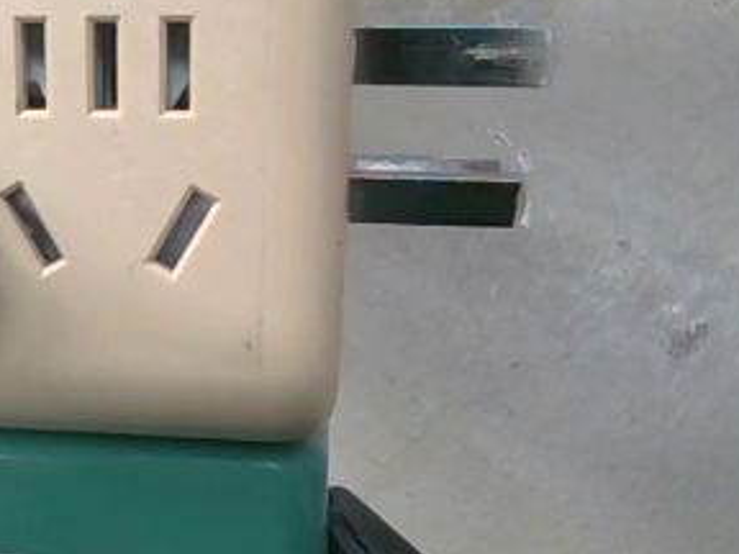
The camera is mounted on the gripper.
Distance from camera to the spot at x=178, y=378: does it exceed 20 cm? No
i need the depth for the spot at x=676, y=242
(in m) Roughly 0.280 m
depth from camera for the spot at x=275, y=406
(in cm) Roughly 10.0 cm
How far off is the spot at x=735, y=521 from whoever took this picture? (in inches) Roughly 9.8 in
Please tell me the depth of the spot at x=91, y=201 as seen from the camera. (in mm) Roughly 95 mm
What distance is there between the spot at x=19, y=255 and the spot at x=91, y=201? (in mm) Roughly 8 mm
